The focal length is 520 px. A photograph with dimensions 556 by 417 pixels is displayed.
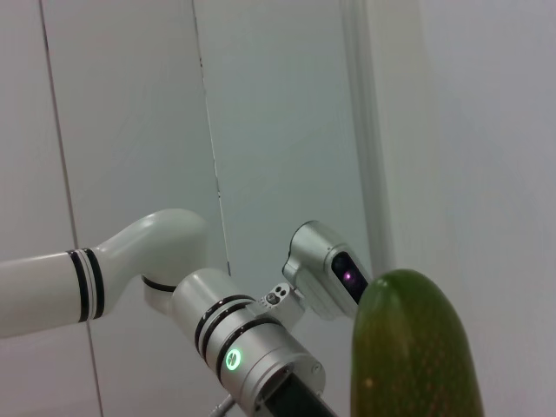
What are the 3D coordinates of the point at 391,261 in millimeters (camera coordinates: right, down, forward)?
(268, 130, 1314)

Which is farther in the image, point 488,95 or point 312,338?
point 312,338

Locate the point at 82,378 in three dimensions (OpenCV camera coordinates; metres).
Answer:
(-0.537, 0.450, 1.420)

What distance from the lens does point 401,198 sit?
119.4cm

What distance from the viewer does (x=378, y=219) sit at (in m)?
1.37

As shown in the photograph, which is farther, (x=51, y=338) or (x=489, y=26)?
(x=51, y=338)

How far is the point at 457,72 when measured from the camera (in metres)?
0.81

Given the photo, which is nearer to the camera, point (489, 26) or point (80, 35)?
point (489, 26)

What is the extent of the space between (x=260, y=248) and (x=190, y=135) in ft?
1.15

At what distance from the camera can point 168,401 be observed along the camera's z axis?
1.43m

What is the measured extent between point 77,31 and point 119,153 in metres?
0.33

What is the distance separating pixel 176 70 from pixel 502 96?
0.92 m

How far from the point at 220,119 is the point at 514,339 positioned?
2.968 feet

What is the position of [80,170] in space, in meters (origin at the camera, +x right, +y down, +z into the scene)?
(-0.538, -0.104, 1.401)

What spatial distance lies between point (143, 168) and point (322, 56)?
1.813 feet

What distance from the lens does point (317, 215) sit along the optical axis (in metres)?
1.37

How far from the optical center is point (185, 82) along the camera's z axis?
1.39 metres

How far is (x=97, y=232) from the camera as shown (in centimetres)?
140.9

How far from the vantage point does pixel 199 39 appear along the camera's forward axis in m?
1.37

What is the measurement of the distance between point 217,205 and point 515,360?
2.769 ft

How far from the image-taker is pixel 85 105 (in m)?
1.40
